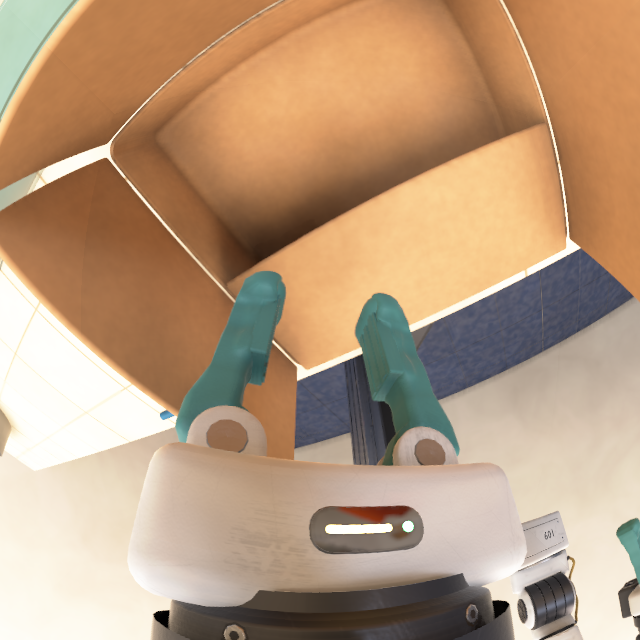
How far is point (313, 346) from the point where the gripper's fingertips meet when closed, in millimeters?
88

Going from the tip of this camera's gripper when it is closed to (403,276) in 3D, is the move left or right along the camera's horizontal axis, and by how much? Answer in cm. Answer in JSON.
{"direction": "right", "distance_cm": 4.8}

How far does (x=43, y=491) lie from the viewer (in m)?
0.912

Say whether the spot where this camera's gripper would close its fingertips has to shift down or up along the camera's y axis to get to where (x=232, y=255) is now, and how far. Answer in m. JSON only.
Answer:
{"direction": "up", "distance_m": 0.039}

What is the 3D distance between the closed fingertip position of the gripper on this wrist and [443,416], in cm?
6.4

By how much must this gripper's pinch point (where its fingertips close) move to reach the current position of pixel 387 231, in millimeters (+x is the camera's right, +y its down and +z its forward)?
(35, -42, 32)

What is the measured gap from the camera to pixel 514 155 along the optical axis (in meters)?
0.123

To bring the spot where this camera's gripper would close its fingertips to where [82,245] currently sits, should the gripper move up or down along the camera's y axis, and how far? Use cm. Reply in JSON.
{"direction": "up", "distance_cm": 2.5}

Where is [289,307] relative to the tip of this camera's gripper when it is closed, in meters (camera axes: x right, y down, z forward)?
(-0.020, -0.002, 0.063)

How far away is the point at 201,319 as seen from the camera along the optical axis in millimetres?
151

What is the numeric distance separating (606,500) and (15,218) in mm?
1909

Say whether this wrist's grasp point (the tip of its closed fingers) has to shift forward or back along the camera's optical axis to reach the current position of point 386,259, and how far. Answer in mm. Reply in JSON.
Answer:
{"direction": "forward", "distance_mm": 43}

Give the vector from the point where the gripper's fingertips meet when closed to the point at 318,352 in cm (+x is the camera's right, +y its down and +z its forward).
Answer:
(-0.2, 2.8, 8.8)

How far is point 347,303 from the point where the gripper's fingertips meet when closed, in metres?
0.064

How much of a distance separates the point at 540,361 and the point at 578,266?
656mm

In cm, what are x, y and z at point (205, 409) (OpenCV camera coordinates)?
(-2.8, 2.2, 6.8)

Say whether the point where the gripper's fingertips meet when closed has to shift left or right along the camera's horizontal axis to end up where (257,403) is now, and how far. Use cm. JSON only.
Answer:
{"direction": "left", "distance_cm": 3.6}

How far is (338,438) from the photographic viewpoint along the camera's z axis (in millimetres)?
2047

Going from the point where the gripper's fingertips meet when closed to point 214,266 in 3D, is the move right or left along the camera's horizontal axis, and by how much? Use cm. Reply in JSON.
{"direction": "left", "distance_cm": 6.5}

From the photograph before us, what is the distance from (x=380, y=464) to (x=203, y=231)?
16.8 centimetres
